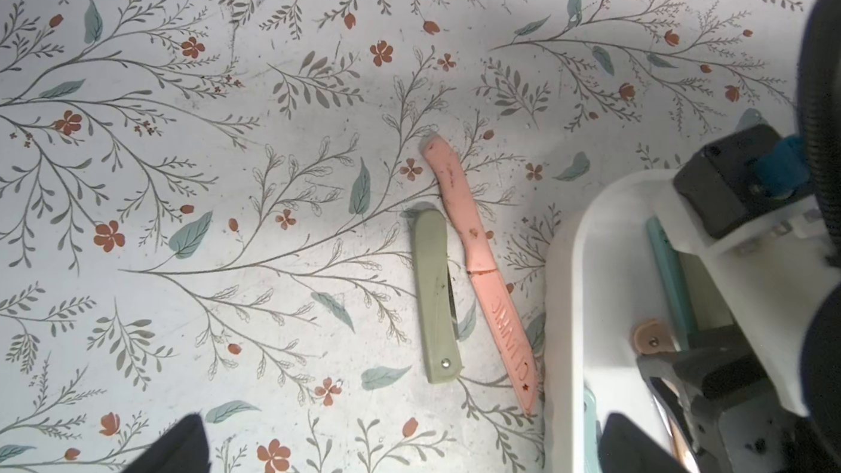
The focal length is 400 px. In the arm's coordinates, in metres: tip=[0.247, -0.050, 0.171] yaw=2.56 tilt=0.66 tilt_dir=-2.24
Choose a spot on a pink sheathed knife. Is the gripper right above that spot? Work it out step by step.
Pink sheathed knife: at (483, 272)
Where the gripper would land: (385, 340)
Offset right in the image ≈ 0.062 m
Offset up in the image ≈ 0.038 m
Image right, in the arm's axes = (cos(yaw), sin(yaw)) = (cos(2.56), sin(2.56)) = (-0.836, 0.549)
Image up, in the arm's axes = (-sin(yaw), cos(yaw)) = (-0.549, -0.836)
Move = offset right × image right + offset up × image up = 0.062 × (-0.836, 0.549) + 0.038 × (-0.549, -0.836) = (-0.073, 0.002) m
Target = tip + move = (0.247, -0.050) + (-0.073, 0.002) = (0.174, -0.048) m
Length of the move = √((-0.073)² + 0.002²) = 0.073 m
Lined up (within 0.02 m)? 0.073 ≥ 0.02, so no
